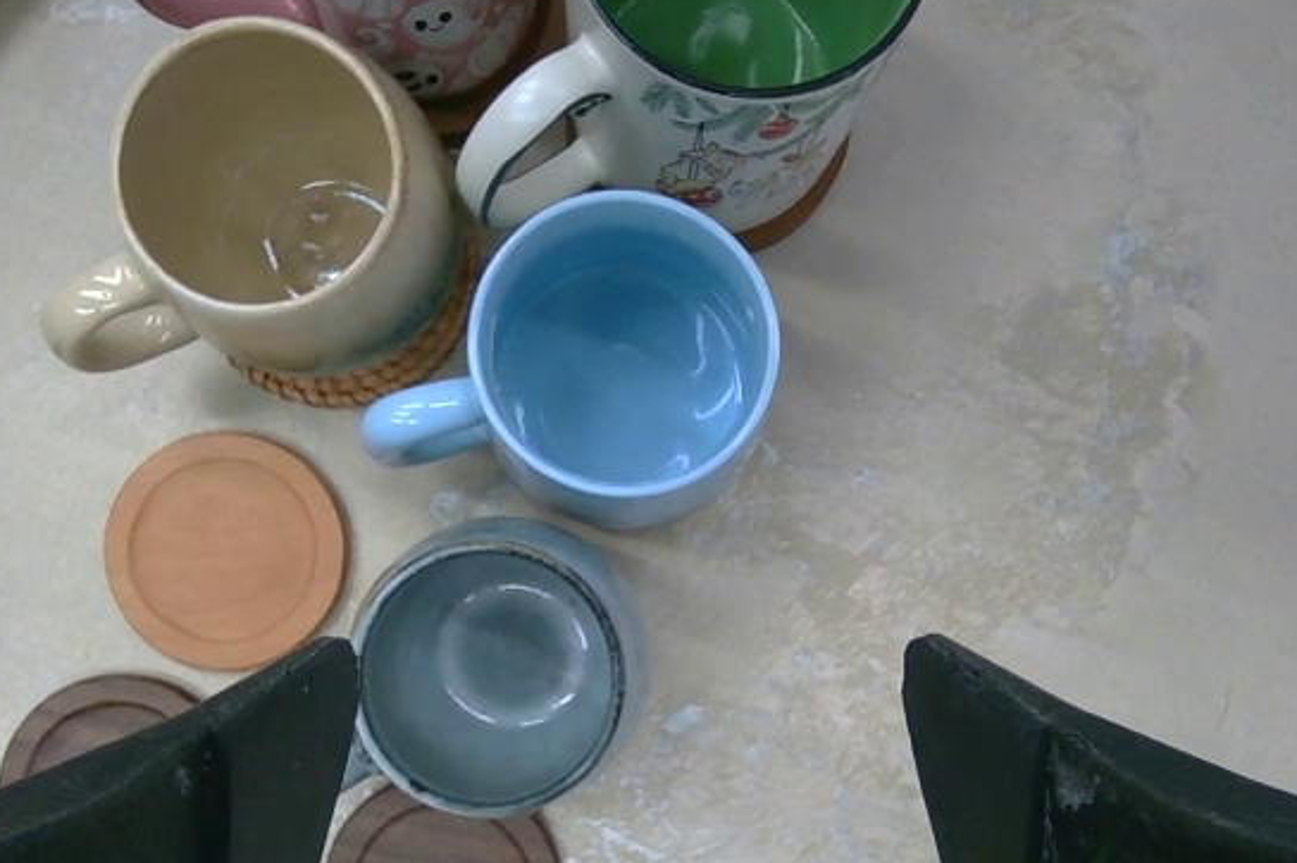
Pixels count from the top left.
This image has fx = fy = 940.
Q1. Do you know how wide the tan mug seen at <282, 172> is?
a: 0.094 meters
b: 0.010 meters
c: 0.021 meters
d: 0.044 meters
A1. a

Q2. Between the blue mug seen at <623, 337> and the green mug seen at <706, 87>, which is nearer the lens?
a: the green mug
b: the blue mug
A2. a

